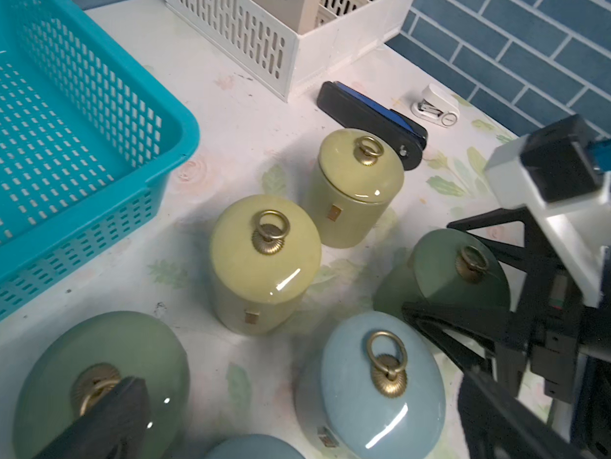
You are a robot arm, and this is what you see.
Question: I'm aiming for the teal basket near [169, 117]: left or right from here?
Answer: left

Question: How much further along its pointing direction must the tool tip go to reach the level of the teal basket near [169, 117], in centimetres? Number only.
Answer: 19

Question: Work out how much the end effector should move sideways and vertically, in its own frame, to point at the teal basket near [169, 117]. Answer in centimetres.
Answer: left: 10 and up: 2

